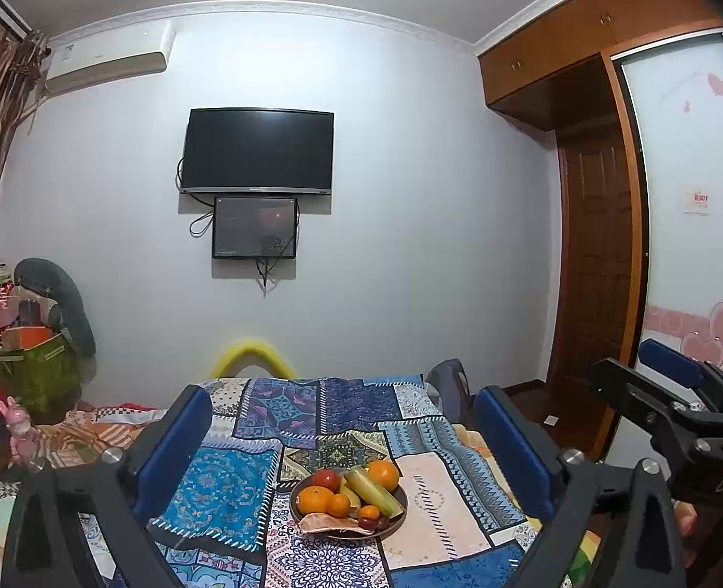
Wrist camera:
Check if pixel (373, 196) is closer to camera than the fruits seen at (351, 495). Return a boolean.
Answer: False
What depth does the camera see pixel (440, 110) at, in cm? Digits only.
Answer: 168.5
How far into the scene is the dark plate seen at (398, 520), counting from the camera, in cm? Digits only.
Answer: 39.9
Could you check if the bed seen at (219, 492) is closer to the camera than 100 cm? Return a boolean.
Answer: True
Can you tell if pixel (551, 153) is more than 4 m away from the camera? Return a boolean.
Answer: False
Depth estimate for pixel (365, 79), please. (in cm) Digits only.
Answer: 152.1
